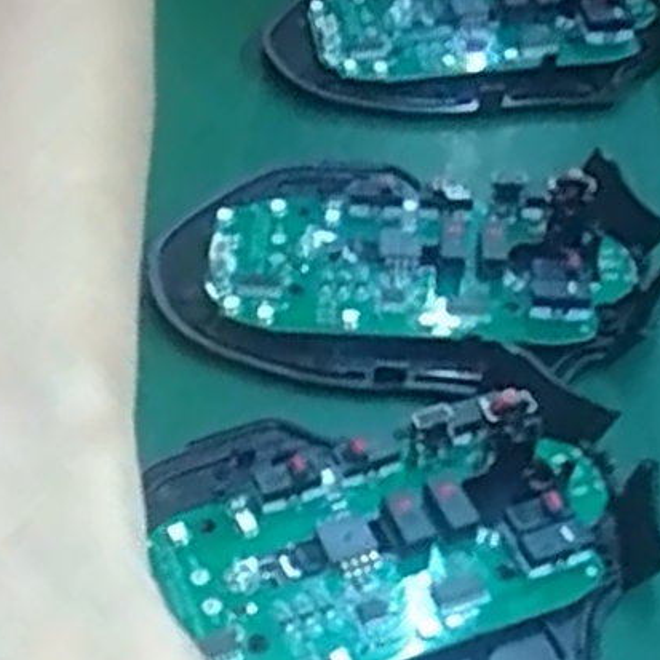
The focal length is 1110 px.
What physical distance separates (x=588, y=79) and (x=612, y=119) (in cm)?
1.3

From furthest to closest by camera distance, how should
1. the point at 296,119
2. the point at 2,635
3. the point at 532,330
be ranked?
the point at 296,119 → the point at 532,330 → the point at 2,635

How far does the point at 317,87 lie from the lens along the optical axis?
318mm

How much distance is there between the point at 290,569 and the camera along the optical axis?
0.206 m

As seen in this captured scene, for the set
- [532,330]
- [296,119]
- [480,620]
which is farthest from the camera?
[296,119]

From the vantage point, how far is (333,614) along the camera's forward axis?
7.89 inches

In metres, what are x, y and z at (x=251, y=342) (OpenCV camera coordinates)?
(-0.018, 0.003, 0.252)

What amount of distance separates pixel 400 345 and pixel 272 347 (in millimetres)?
29

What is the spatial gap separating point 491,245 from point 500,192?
18 millimetres

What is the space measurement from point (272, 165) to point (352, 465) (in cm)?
10.6

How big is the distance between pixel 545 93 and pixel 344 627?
180 mm

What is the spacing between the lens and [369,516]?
0.214m

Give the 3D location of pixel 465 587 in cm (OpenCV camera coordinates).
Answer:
(2.5, 4.8, 20.4)

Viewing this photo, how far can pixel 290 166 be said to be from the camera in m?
0.294

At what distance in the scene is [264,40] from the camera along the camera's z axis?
325mm

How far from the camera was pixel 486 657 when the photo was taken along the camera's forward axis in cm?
20.1

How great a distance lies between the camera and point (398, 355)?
0.247m

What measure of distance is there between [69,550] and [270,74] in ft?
0.690

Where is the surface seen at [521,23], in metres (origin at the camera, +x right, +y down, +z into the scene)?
(0.053, -0.084, 0.329)

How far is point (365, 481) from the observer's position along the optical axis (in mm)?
219

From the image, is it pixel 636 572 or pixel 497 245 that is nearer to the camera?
pixel 636 572

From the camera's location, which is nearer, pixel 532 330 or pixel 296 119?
pixel 532 330

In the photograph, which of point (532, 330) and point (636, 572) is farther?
point (532, 330)
